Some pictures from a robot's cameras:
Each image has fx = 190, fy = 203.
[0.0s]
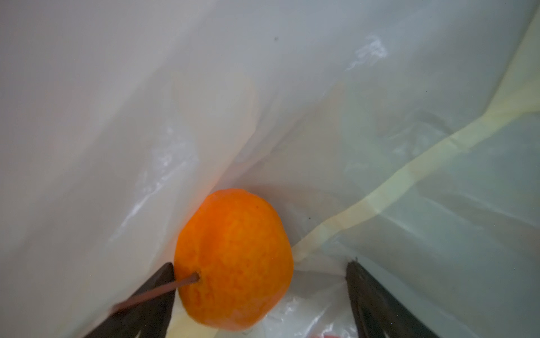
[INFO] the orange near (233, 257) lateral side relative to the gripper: left
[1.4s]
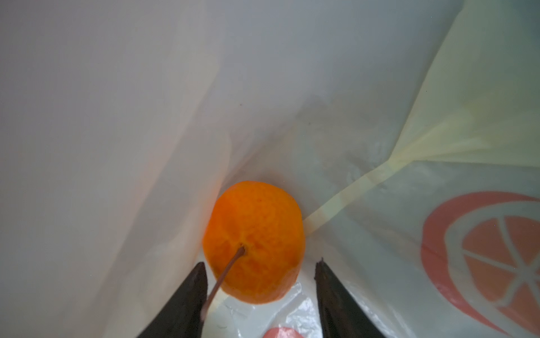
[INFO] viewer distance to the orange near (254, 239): 102 mm
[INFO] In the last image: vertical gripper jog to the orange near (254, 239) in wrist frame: up by 7 mm
